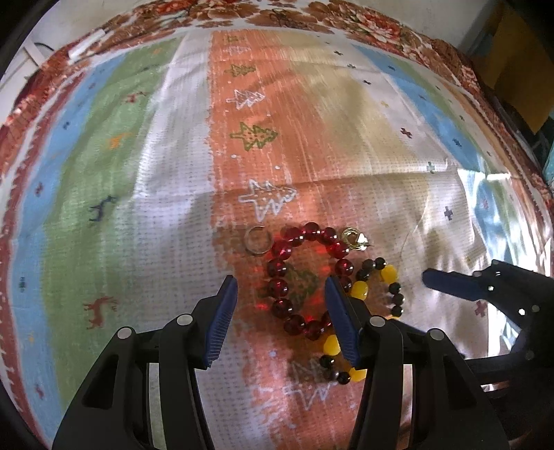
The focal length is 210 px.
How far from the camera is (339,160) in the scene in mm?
180

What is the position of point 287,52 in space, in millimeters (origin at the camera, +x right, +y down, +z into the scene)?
(11, -283, 256)

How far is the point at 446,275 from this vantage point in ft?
0.40

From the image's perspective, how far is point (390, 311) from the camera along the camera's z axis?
0.14 m

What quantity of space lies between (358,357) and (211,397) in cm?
9.8

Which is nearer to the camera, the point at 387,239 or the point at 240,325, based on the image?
the point at 240,325

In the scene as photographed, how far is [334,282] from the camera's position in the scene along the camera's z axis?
0.11m

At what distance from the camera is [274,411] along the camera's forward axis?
99mm

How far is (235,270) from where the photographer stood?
13.3 centimetres

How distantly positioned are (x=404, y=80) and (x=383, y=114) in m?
0.21

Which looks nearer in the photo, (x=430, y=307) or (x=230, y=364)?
(x=230, y=364)

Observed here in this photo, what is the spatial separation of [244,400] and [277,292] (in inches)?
2.99

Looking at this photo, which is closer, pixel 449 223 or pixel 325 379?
pixel 325 379

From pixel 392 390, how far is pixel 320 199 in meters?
0.14

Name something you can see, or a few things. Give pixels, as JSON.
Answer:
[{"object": "bracelets", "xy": [312, 280]}]

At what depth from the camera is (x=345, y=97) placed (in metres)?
0.22

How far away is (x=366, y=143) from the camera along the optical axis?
0.633 ft

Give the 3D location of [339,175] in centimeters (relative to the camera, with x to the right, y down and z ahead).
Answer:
(5.0, -4.6, 17.3)
